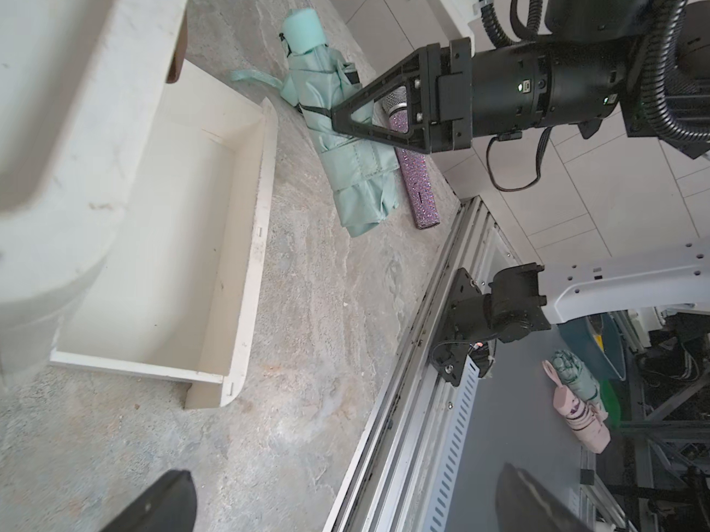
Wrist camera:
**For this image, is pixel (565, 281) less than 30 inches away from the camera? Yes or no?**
Yes.

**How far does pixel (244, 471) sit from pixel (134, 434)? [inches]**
Around 3.9 inches.

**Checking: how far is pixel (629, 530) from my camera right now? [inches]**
Around 32.0 inches.

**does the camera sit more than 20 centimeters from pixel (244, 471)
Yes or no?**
Yes.

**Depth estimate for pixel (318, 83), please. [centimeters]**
Around 29.2 centimeters.

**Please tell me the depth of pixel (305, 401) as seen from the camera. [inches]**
Around 15.2 inches.

